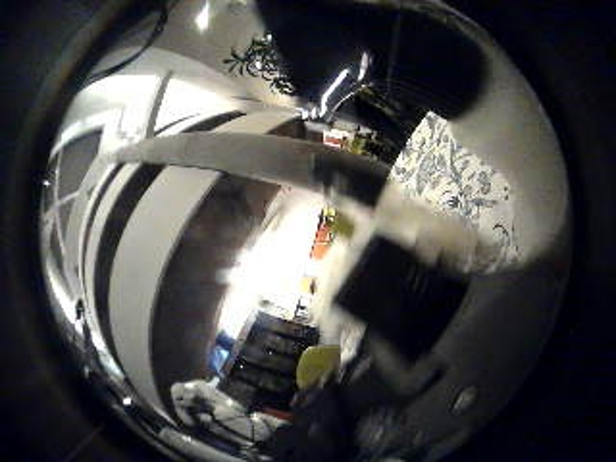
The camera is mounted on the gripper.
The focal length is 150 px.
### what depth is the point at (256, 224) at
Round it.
Looks like 339 centimetres.

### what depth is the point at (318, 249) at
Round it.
Looks like 567 centimetres.

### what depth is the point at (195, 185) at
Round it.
Looks like 165 centimetres.

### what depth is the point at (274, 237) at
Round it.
Looks like 561 centimetres.

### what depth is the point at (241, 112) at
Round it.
Looks like 404 centimetres.

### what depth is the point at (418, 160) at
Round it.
Looks like 34 centimetres.

